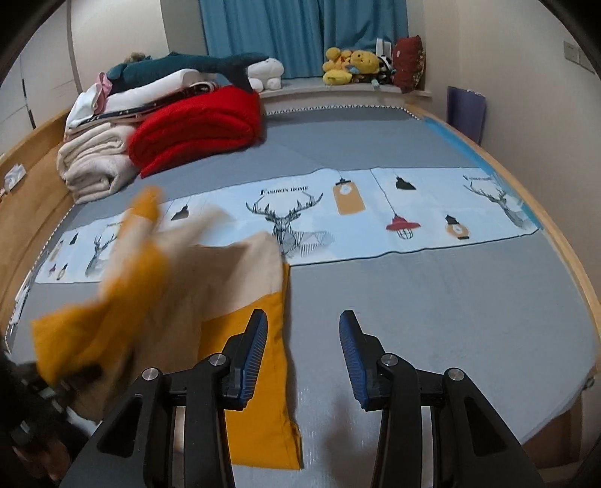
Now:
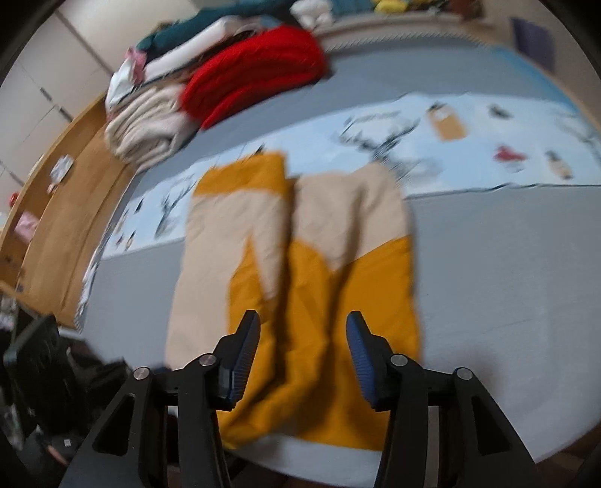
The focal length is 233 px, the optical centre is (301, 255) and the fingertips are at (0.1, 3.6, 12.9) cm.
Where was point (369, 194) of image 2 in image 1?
[250, 256]
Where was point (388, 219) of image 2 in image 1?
[264, 278]
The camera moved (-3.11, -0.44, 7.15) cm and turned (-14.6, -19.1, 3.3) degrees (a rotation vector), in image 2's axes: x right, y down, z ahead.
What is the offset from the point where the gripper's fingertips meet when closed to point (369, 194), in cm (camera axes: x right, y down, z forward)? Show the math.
Same point in image 1: (250, 256)
Lens distortion: too large to triangulate
Estimated depth: about 28.3 cm
Right of the camera: about 8.7 cm
Down from the camera: about -7.8 cm
From the fingertips = (right, down, depth) - fingertips = (8.7, -7.8, 28.3) - (0.1, 3.6, 12.9) = (8.6, -11.4, 15.4) cm
Between the fingers? no
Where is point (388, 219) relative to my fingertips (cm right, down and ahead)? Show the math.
Same point in image 1: (264, 278)
Lens distortion: too large to triangulate
Estimated depth: about 26.5 cm
Right of the camera: about 10.5 cm
Down from the camera: about -4.3 cm
From the fingertips = (right, down, depth) - fingertips = (10.5, -4.3, 26.5) - (0.1, 3.6, 12.9) = (10.4, -7.9, 13.6) cm
Between the fingers? no
